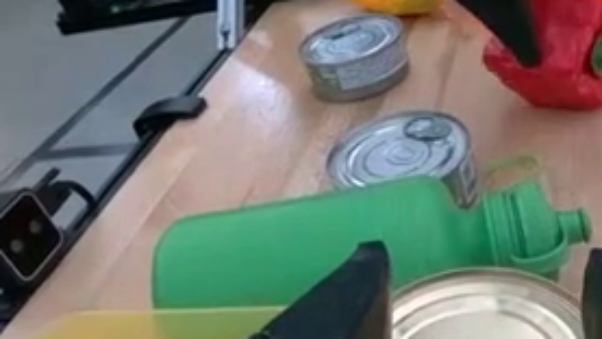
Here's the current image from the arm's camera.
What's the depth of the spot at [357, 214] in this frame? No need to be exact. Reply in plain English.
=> The spot at [357, 214] lies at roughly 30 centimeters from the camera.
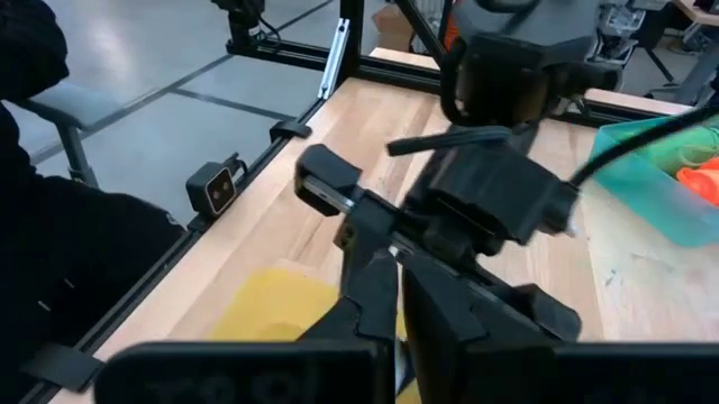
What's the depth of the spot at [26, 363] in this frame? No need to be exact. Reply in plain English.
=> The spot at [26, 363] lies at roughly 28 centimeters from the camera.
